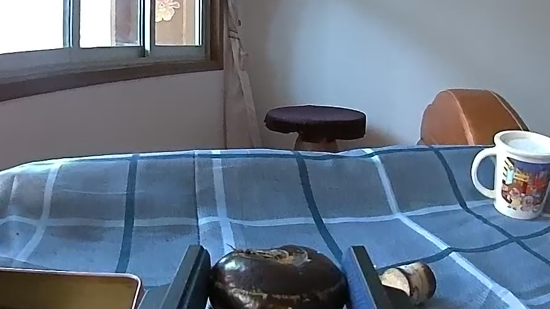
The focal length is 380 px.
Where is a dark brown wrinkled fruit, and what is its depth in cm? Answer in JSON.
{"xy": [284, 295], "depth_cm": 9.6}
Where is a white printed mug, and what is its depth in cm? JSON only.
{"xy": [526, 157], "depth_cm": 38.2}
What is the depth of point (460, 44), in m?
2.25
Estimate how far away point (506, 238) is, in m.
0.36
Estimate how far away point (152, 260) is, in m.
0.33
